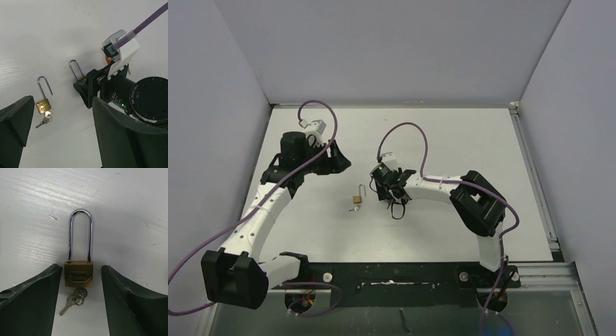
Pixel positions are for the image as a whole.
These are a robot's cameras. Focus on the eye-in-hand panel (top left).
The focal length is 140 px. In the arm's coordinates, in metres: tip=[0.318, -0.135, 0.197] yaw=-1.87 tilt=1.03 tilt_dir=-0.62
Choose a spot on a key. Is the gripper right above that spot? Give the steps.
Key: at (44, 120)
Going straight down, the gripper lands at: (26, 94)
Gap right in the image ≈ 0.043 m
Gap up in the image ≈ -0.060 m
Image right, in the arm's axes = (cos(yaw), sin(yaw)) = (cos(-1.87), sin(-1.87)) = (-0.295, -0.956)
Image up, in the arm's axes = (-sin(yaw), cos(yaw)) = (0.956, -0.295)
Move = gap right * image right + gap up * image up = 0.043 * (-0.295, -0.956) + (-0.060) * (0.956, -0.295) = (-0.070, -0.023) m
Goal = tip + move = (0.318, -0.135) + (-0.070, -0.023) = (0.248, -0.158) m
Distance to move = sqrt((-0.070)^2 + (-0.023)^2) = 0.074 m
Lined up (within 0.02 m)? 0.074 >= 0.02, so no
